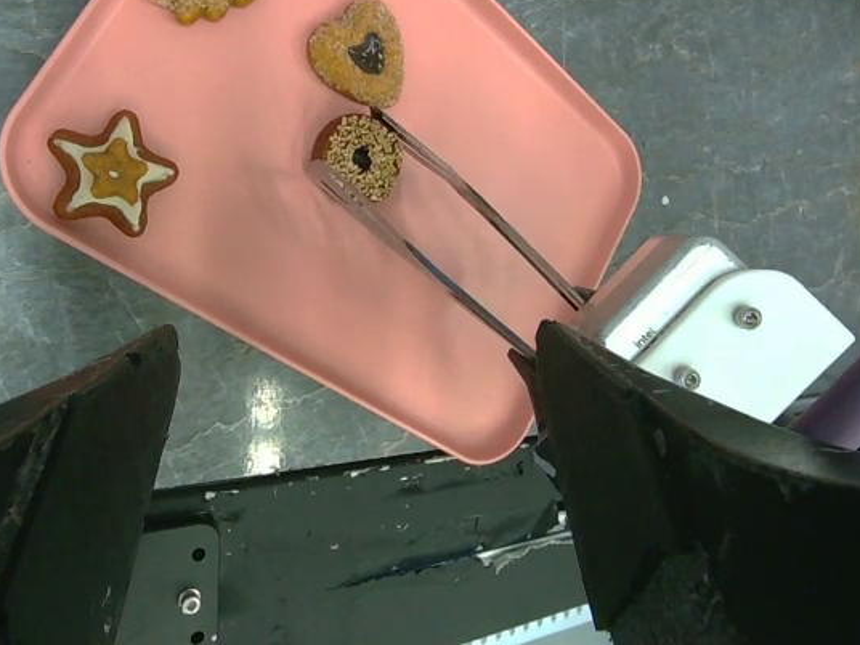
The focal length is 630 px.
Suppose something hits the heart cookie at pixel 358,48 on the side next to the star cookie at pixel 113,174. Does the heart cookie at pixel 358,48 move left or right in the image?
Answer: Right.
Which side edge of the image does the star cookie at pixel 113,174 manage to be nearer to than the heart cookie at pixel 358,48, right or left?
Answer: Left.
